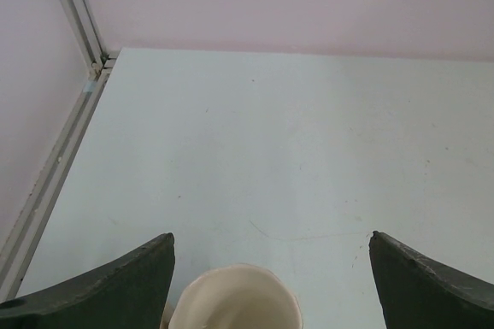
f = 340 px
Question: Need to know: does aligning with the metal rail at (51,166) require a leftward move of the jaws? (Y/N)
Answer None if you can't see it.
Answer: Y

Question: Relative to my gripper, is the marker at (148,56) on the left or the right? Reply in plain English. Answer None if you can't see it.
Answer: None

